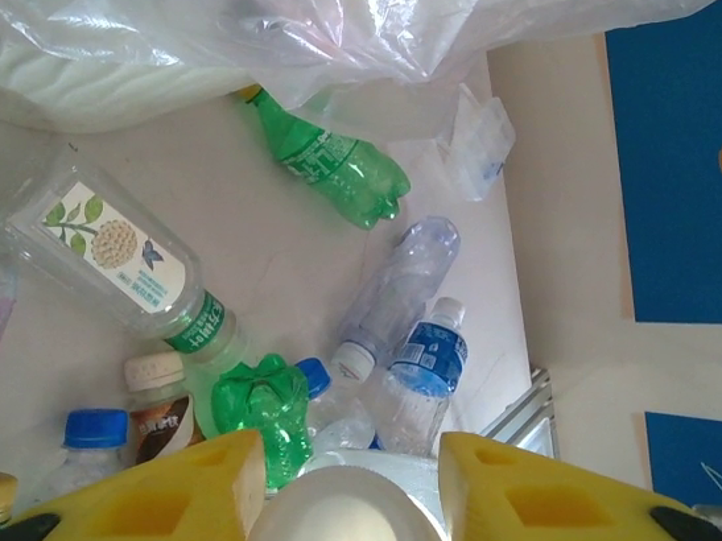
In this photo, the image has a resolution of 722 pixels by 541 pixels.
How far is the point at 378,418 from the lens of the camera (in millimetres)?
487

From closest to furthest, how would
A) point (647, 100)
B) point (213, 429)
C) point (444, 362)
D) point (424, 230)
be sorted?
point (213, 429), point (444, 362), point (424, 230), point (647, 100)

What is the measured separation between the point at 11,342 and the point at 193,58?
0.21 metres

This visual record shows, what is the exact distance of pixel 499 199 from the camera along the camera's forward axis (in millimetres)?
685

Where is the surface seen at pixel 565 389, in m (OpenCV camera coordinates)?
(0.298, 0.174, 0.768)

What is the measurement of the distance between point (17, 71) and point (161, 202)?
136 mm

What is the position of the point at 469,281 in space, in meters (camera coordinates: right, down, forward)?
(0.128, 0.013, 0.621)

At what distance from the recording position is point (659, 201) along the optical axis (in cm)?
64.1

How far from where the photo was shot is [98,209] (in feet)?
0.79

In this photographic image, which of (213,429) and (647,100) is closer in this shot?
(213,429)

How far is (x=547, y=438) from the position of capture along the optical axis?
0.77m

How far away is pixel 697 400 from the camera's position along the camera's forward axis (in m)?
0.66

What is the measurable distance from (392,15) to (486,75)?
60.1cm

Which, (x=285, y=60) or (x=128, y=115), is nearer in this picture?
(x=285, y=60)

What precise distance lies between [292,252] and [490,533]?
1.187 feet

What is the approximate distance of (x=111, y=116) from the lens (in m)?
0.25

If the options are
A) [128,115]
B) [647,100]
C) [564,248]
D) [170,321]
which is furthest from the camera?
[564,248]

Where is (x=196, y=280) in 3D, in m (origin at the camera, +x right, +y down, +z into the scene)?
(-0.094, 0.006, 0.291)

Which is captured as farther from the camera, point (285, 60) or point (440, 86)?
point (440, 86)

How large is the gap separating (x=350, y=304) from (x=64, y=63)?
31.4 cm

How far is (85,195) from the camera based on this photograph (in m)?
0.24

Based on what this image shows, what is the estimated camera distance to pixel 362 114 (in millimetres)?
181

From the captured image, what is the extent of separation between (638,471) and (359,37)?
792mm
